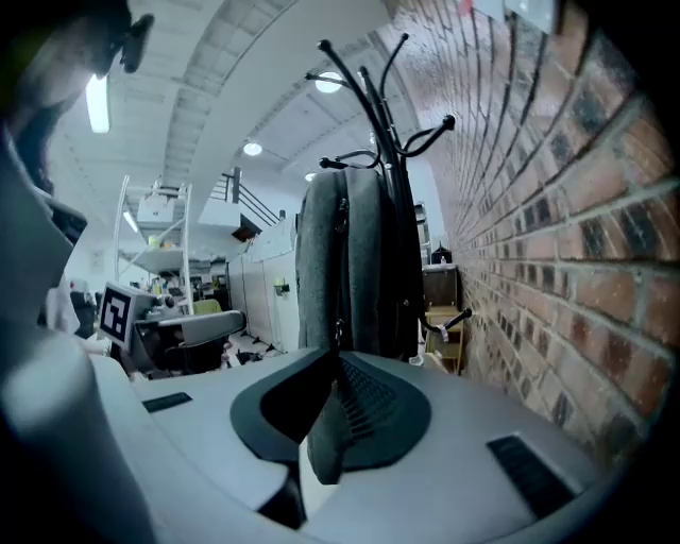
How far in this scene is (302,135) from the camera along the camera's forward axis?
3.799m

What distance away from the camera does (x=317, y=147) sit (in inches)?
169.14

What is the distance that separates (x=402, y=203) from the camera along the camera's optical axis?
9.11 inches

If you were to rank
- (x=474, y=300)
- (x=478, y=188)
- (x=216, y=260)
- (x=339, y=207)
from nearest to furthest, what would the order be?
(x=339, y=207)
(x=478, y=188)
(x=474, y=300)
(x=216, y=260)

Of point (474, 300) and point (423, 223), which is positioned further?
point (423, 223)

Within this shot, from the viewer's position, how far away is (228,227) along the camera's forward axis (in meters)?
3.309

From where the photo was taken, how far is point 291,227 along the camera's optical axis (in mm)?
1690

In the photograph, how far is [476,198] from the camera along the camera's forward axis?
1.859 feet

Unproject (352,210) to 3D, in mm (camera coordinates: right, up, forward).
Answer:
(14, 62, 162)

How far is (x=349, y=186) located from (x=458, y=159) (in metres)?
1.017

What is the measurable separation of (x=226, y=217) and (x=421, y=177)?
16.472ft

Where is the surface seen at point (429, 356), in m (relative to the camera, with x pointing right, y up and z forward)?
(0.185, -0.177, 0.277)

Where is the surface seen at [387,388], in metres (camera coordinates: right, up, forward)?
(0.024, -0.058, 0.067)

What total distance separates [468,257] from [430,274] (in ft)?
1.703

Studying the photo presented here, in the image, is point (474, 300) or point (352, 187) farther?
point (474, 300)

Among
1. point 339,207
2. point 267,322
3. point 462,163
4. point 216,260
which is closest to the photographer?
point 339,207

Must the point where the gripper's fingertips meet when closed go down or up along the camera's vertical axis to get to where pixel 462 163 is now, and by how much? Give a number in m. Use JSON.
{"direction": "up", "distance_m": 0.619}

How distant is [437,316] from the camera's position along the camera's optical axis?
1030mm

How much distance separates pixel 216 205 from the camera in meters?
2.952

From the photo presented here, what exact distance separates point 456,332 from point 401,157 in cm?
134.9

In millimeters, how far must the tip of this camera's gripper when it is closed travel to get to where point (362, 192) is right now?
154

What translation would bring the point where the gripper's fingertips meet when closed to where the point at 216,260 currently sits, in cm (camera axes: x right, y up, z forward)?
(-296.6, 26.8, 323.7)

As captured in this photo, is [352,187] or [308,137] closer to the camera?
[352,187]

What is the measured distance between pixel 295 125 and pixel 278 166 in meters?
1.695

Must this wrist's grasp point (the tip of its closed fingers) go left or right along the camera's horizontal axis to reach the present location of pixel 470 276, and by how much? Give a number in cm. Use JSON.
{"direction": "right", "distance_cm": 99.9}

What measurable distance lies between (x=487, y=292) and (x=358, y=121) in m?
5.198

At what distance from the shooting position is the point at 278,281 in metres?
1.879
